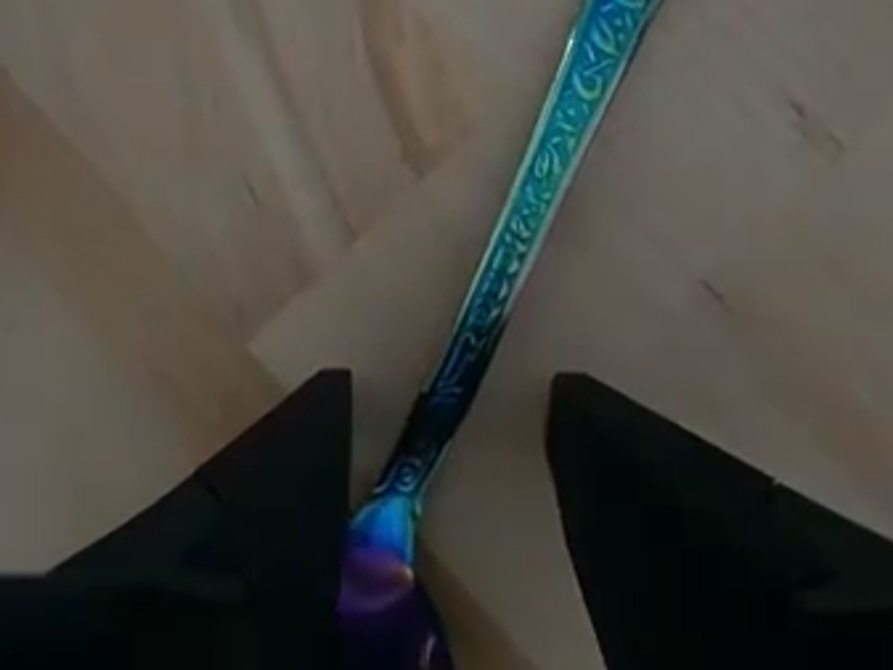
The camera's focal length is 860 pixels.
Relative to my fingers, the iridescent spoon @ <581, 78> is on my right.
